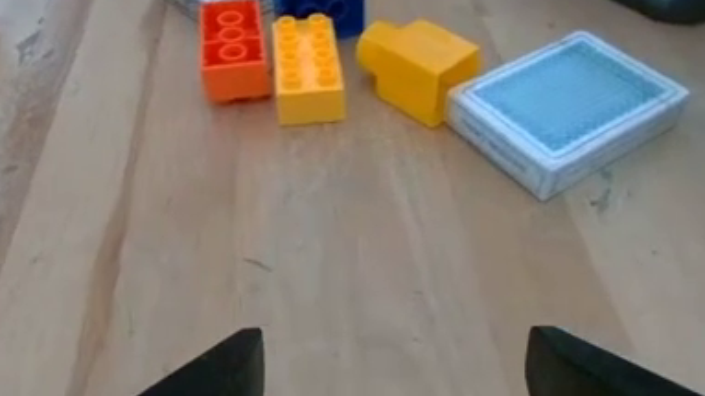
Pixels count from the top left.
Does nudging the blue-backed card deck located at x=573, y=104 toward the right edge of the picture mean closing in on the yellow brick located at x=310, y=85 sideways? no
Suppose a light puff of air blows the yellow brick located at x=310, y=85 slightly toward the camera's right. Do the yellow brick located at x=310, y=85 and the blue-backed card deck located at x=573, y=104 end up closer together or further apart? closer together
